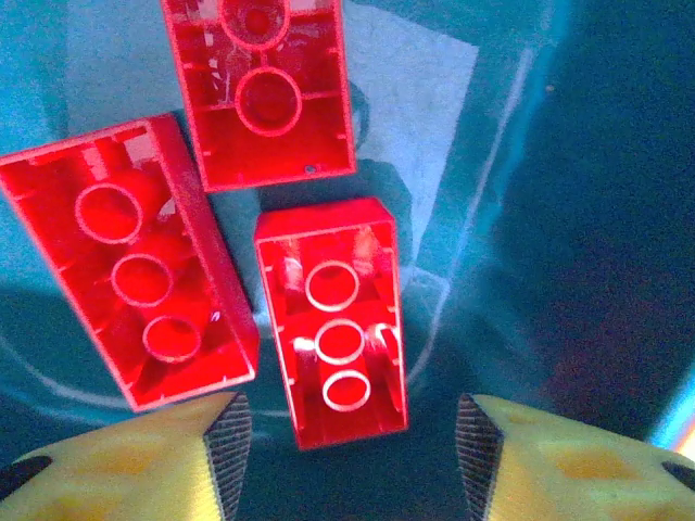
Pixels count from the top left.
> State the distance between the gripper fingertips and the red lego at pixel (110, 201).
About 7.1 centimeters.
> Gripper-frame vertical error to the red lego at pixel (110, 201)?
4.2 centimeters up.
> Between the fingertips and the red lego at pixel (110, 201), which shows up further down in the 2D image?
The fingertips.
